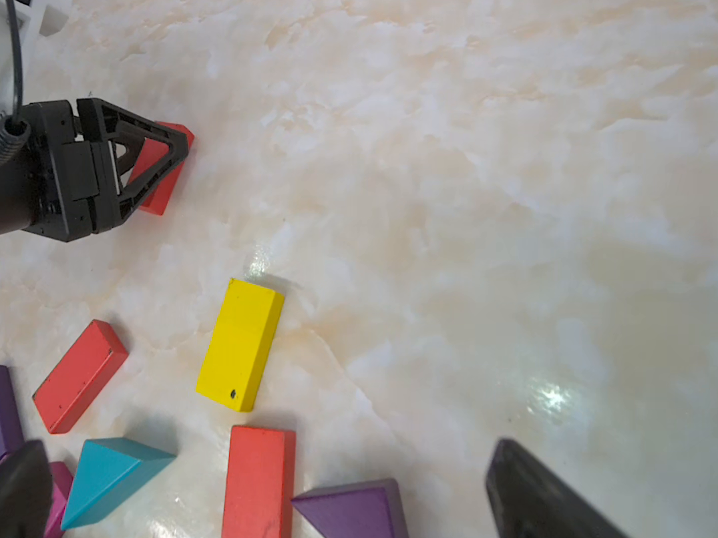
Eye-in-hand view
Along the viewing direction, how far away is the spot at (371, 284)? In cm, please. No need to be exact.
25 cm

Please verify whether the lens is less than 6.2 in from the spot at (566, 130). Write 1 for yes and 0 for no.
0

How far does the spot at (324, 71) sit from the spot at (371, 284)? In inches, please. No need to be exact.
6 in

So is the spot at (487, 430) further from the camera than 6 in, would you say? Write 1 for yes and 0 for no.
1

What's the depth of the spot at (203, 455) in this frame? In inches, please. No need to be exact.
10 in

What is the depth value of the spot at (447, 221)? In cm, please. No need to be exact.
25 cm

